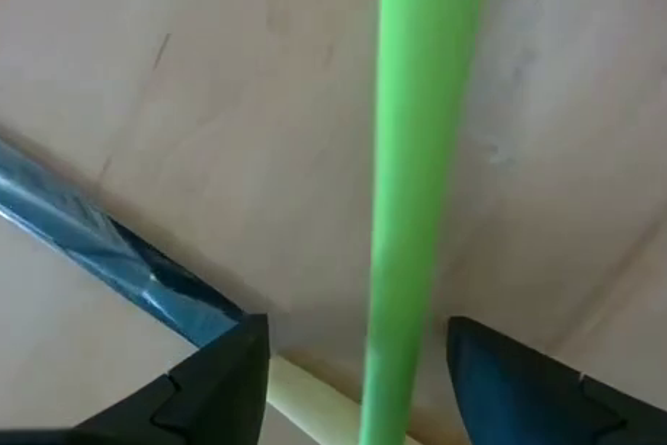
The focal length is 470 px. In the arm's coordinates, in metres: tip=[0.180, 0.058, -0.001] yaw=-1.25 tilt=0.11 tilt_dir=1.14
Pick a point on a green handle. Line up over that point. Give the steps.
Green handle: at (417, 205)
Spot straight below the gripper: (359, 335)
Offset right in the picture ≈ 0.011 m
Offset up in the picture ≈ 0.031 m
Picture right, in the arm's axes = (cos(yaw), sin(yaw)) = (cos(-1.25), sin(-1.25)) = (0.315, -0.949)
Picture up, in the arm's axes = (-sin(yaw), cos(yaw)) = (0.949, 0.315)
Move = offset right × picture right + offset up × picture up = 0.011 × (0.315, -0.949) + 0.031 × (0.949, 0.315) = (0.033, -0.001) m
New position = tip + move = (0.180, 0.058) + (0.033, -0.001) = (0.213, 0.057) m
Length of the move = √(0.033² + (-0.001)²) = 0.033 m
Lined up before moving (within 0.02 m)? 0.033 ≥ 0.02, so no
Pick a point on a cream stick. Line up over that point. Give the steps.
Cream stick: at (310, 399)
Spot straight below the gripper: (359, 335)
Offset right in the picture ≈ -0.012 m
Offset up in the picture ≈ -0.017 m
Picture right, in the arm's axes = (cos(yaw), sin(yaw)) = (cos(-1.25), sin(-1.25)) = (0.315, -0.949)
Picture up, in the arm's axes = (-sin(yaw), cos(yaw)) = (0.949, 0.315)
Move = offset right × picture right + offset up × picture up = -0.012 × (0.315, -0.949) + (-0.017) × (0.949, 0.315) = (-0.020, 0.006) m
New position = tip + move = (0.180, 0.058) + (-0.020, 0.006) = (0.160, 0.064) m
Length of the move = √((-0.020)² + 0.006²) = 0.021 m
Lined up before moving (within 0.02 m)? 0.021 ≥ 0.02, so no
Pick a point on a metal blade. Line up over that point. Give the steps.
Metal blade: at (23, 192)
Spot straight below the gripper: (359, 335)
Offset right in the picture ≈ -0.075 m
Offset up in the picture ≈ 0.033 m
Picture right, in the arm's axes = (cos(yaw), sin(yaw)) = (cos(-1.25), sin(-1.25)) = (0.315, -0.949)
Picture up, in the arm's axes = (-sin(yaw), cos(yaw)) = (0.949, 0.315)
Move = offset right × picture right + offset up × picture up = -0.075 × (0.315, -0.949) + 0.033 × (0.949, 0.315) = (0.008, 0.082) m
New position = tip + move = (0.180, 0.058) + (0.008, 0.082) = (0.188, 0.140) m
Length of the move = √(0.008² + 0.082²) = 0.082 m
Lined up before moving (within 0.02 m)? 0.082 ≥ 0.02, so no
